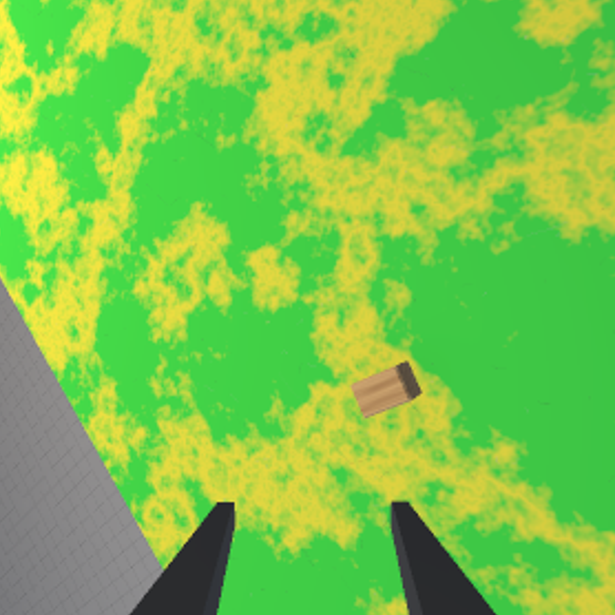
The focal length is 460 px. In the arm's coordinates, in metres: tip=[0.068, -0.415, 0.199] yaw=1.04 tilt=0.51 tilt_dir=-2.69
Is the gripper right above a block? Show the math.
Block: at (386, 390)
Where the gripper would land: (398, 430)
Offset right in the picture ≈ 0.000 m
Offset up in the picture ≈ 0.027 m
Picture right, in the arm's axes = (cos(yaw), sin(yaw)) = (cos(1.04), sin(1.04)) = (0.506, 0.862)
Picture up, in the arm's axes = (-sin(yaw), cos(yaw)) = (-0.862, 0.506)
Move = offset right × picture right + offset up × picture up = 0.000 × (0.506, 0.862) + 0.027 × (-0.862, 0.506) = (-0.023, 0.014) m
Target = tip + move = (0.068, -0.415) + (-0.023, 0.014) = (0.045, -0.401) m
Distance to move = √((-0.023)² + 0.014²) = 0.027 m
Lined up (within 0.02 m)? 0.027 ≥ 0.02, so no
